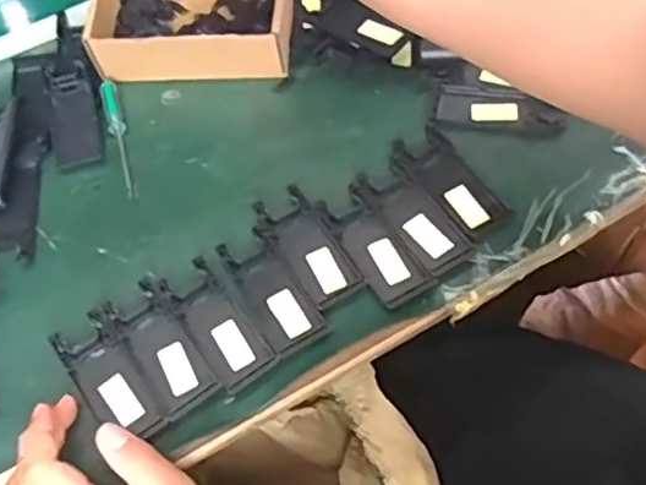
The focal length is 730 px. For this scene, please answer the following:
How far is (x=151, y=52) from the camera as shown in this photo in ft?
1.980

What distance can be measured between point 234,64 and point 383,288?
0.241m

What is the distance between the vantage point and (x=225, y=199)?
561mm

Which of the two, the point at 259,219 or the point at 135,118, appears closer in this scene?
the point at 259,219

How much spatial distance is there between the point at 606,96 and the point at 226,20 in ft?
1.182

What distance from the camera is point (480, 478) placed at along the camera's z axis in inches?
24.39

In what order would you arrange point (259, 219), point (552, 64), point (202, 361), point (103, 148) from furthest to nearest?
point (103, 148)
point (259, 219)
point (202, 361)
point (552, 64)

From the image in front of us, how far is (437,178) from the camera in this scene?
0.540 m

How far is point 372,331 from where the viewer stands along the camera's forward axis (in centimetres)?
48.3

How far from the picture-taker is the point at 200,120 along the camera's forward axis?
0.607 meters

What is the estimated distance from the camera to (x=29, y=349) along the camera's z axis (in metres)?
0.503

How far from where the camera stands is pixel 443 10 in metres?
0.467

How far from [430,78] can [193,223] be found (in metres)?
0.227

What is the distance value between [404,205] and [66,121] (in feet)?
0.942

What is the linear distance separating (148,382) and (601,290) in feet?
1.942

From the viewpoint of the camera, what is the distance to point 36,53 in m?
0.652

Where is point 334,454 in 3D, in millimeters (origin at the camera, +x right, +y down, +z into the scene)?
(11, 209, 722)

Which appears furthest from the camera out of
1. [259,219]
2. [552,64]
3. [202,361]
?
[259,219]

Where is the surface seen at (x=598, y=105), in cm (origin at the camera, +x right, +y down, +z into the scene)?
(16.6, -8.2, 43.9)

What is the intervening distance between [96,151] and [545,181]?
0.355 metres

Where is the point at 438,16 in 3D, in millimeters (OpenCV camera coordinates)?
(75, -146, 472)

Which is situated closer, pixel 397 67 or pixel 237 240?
pixel 237 240

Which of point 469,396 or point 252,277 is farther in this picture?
point 469,396
